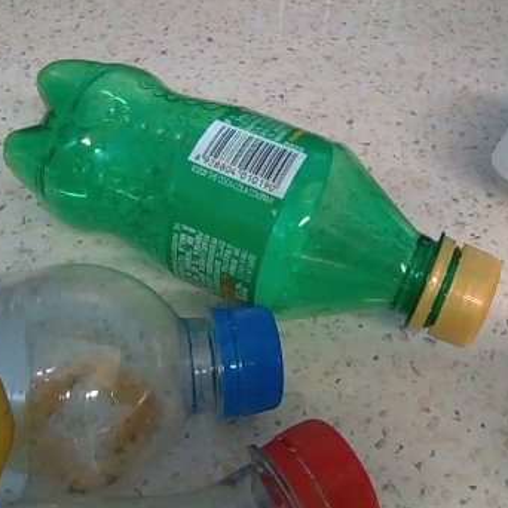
If the arm picks up objects in order from the right of the image to the left, which does it grab first, the green bottle at (213, 201) or the red-capped bottle at (314, 480)?
(A) the red-capped bottle
(B) the green bottle
A
Suppose the picture is spun 180°: on which side of the red-capped bottle at (314, 480) does the blue-labelled bottle at (79, 367) land, left or right?
(A) left
(B) right
B
If the green bottle at (213, 201) is going to bump into the blue-labelled bottle at (79, 367) by moving sideways, it has to move which way in the picture, right or left?
(A) right
(B) left
B
